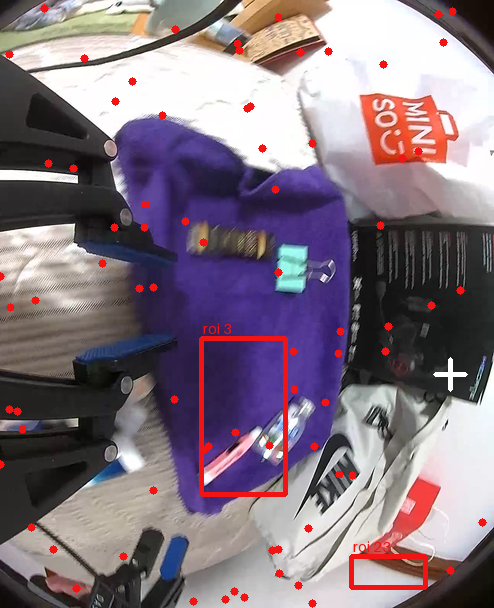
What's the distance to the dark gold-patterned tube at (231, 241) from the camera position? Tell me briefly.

The dark gold-patterned tube at (231, 241) sits about 18.0 centimetres away.

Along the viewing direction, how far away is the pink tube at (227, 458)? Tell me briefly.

20.6 centimetres from the camera.

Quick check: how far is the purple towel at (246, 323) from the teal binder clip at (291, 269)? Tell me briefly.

roughly 6.7 centimetres

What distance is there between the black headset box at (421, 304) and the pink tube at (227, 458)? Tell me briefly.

My estimate is 28.3 centimetres.

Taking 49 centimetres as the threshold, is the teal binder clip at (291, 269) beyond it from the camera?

nope

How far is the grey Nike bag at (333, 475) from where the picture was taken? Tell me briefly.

It's roughly 22.9 centimetres from the lens.

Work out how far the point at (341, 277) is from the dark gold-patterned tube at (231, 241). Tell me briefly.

I get 14.0 centimetres.

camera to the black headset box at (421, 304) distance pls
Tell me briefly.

The depth is 21.1 centimetres.

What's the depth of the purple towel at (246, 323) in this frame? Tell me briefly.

Somewhere near 20.9 centimetres.

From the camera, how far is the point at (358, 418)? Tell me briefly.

Roughly 26.8 centimetres.

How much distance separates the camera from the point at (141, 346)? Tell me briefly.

Around 9.0 centimetres.

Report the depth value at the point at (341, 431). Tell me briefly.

The camera is 26.7 centimetres from the point at (341, 431).

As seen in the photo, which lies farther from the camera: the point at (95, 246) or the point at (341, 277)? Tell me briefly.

The point at (341, 277).

